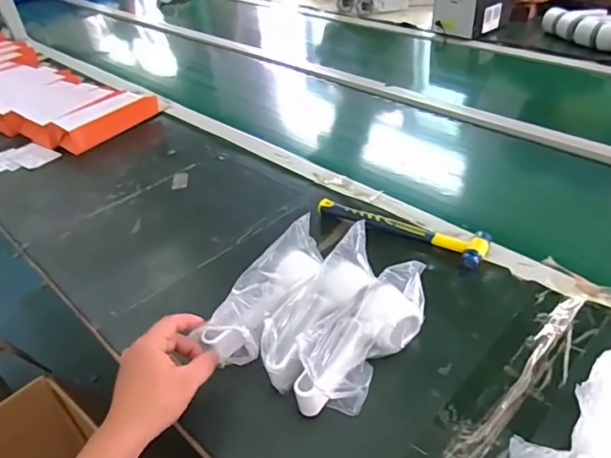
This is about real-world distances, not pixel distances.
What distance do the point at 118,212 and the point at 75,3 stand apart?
1703 mm

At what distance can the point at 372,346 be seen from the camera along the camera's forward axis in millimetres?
512

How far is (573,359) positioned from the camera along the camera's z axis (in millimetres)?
510

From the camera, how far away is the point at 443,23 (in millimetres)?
1310

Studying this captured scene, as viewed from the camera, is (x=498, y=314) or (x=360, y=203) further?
(x=360, y=203)

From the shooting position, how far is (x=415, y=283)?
1.787 ft

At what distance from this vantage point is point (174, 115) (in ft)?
3.63

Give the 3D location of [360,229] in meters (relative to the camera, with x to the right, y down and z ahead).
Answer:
(0.063, 0.000, 0.577)

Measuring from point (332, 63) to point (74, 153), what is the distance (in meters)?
1.29

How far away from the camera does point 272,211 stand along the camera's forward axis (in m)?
0.78

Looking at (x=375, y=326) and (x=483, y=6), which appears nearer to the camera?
(x=375, y=326)

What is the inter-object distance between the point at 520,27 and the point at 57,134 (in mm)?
1201

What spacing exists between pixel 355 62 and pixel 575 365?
1602 mm

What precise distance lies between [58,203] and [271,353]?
540mm

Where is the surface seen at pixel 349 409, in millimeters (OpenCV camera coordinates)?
(43, 178, 493)

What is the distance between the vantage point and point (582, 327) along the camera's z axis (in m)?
0.54

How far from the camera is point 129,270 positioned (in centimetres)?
69.2

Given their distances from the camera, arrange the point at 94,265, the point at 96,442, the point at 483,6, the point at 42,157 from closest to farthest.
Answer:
the point at 96,442
the point at 94,265
the point at 42,157
the point at 483,6

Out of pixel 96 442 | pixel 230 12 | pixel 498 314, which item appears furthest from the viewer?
pixel 230 12

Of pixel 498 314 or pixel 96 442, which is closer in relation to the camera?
pixel 96 442

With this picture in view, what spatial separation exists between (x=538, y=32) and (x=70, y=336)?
60.36 inches

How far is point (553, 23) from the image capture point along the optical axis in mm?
1261

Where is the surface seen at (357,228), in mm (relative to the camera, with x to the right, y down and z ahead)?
(60, 0, 574)
